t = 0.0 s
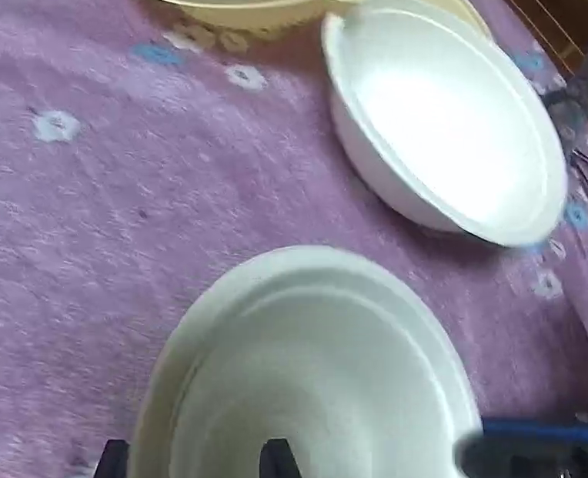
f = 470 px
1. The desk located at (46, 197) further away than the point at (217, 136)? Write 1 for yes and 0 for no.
0
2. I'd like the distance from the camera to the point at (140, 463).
9.3 cm
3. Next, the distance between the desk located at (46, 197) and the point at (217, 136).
8.1 cm
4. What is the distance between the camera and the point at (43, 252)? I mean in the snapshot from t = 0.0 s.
14.9 cm
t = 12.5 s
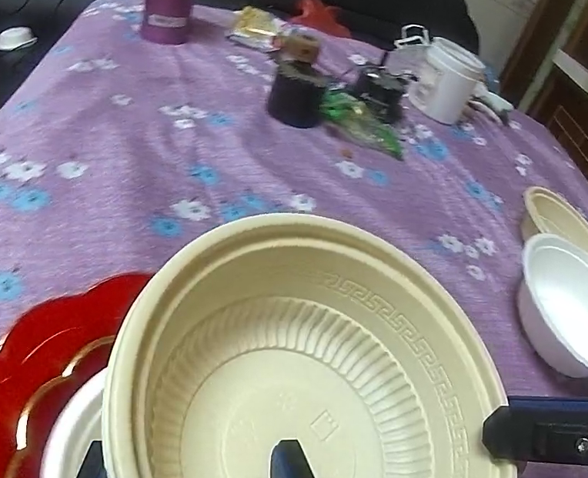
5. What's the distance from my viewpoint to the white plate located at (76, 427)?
15.6 cm
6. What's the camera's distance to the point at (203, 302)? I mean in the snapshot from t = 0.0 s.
12.3 cm
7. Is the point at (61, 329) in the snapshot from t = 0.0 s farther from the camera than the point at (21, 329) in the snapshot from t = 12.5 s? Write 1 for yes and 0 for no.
0
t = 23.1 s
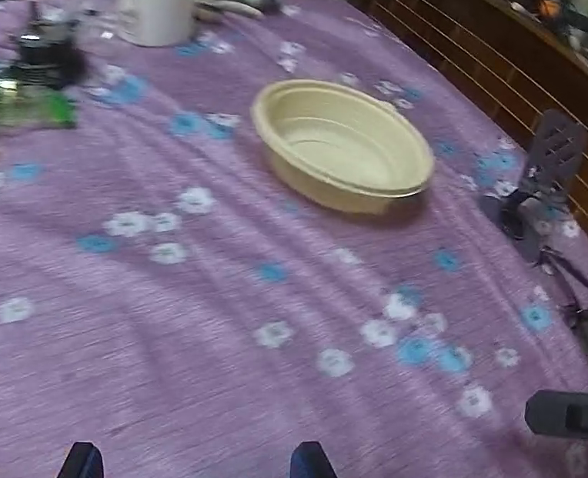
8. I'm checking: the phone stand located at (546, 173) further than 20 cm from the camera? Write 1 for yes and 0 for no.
1
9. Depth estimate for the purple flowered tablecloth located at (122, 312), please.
25.3 cm
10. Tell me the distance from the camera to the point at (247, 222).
32.1 cm
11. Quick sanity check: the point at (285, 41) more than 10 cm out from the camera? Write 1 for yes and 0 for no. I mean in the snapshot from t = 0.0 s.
1
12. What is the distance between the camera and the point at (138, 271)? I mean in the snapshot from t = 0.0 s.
16.3 cm
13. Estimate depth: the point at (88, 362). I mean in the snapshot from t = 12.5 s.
19.7 cm
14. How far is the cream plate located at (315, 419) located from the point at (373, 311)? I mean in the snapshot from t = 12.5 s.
4.8 cm
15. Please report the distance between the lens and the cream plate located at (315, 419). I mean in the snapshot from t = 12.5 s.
16.6 cm
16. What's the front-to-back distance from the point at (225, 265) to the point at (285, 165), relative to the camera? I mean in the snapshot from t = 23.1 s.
4.6 cm
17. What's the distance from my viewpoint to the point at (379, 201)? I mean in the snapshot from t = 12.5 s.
44.0 cm
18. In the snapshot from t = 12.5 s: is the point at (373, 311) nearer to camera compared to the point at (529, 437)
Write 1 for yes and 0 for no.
0
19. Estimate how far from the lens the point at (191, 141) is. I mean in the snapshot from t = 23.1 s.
36.3 cm
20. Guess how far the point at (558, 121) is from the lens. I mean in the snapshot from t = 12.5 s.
144.8 cm
